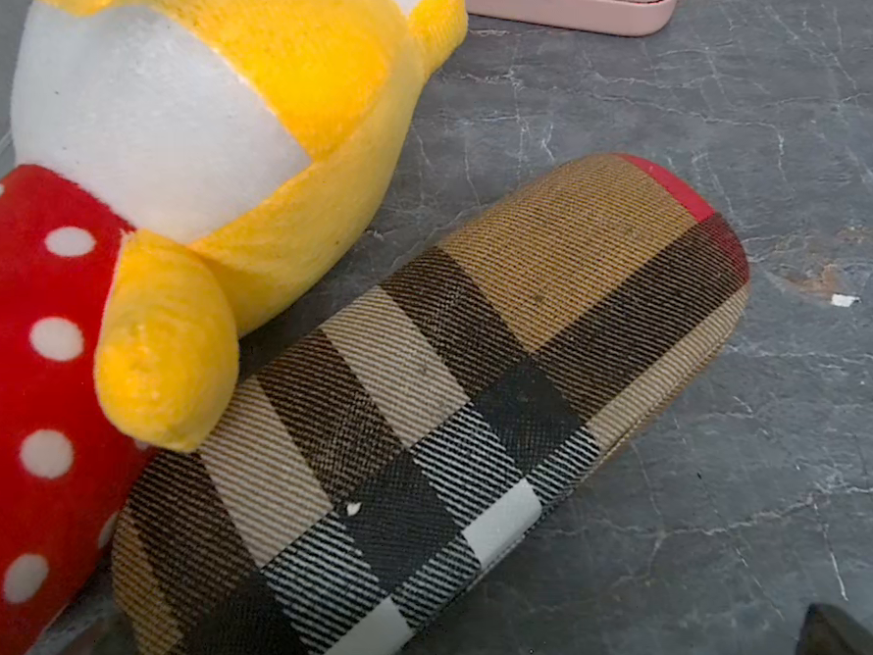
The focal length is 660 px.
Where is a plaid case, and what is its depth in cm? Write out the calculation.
Pixel: (387, 457)
Edge pixels: (322, 327), (517, 541)
Apparent size = sqrt((517 - 322)^2 + (541 - 327)^2) = 290 px
Physical size: about 5.8 cm
Distance = focal length * physical size / apparent size = 660 * 5.8 / 290 = 13.2 cm
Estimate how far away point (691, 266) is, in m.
0.159
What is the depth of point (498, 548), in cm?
12.8
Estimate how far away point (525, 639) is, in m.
0.140
